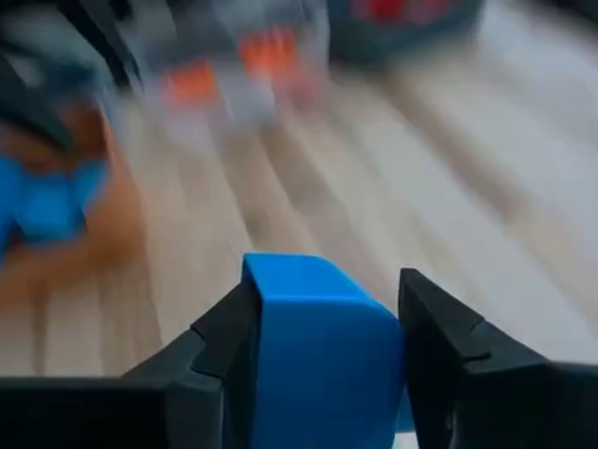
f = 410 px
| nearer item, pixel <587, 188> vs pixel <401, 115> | pixel <587, 188> |
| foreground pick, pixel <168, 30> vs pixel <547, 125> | pixel <547, 125> |
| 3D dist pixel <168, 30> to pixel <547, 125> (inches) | 16.9 |
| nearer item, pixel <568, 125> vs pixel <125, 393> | pixel <125, 393> |
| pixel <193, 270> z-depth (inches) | 12.7 |
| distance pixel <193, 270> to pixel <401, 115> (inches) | 9.6 |
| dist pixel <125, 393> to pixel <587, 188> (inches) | 14.4 |
